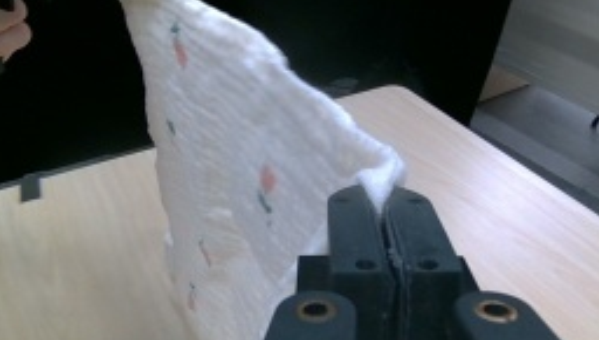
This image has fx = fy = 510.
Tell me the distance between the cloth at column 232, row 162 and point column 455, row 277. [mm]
They're about 143mm apart.

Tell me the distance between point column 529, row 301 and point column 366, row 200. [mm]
They're about 404mm apart.

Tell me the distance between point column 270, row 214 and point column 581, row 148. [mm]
They're about 1882mm apart.

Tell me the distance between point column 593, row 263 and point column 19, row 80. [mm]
They're about 911mm apart.

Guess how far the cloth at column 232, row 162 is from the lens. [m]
It's roughly 0.208m from the lens.

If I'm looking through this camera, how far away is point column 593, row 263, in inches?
About 18.8in.

